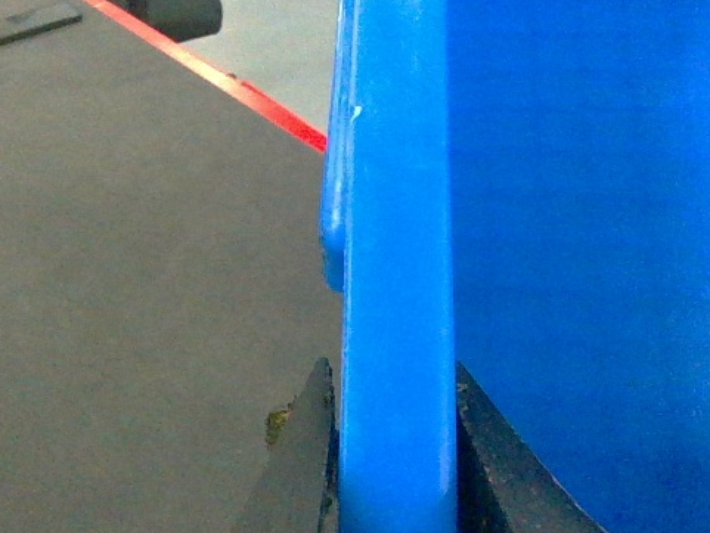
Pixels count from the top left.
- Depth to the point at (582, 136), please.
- 10.2 inches
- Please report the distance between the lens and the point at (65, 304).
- 20.8 inches
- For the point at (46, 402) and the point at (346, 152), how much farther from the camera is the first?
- 14.1 inches
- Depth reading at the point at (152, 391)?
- 17.9 inches
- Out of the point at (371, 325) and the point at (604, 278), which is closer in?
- The point at (371, 325)
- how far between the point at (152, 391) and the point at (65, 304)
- 5.6 inches
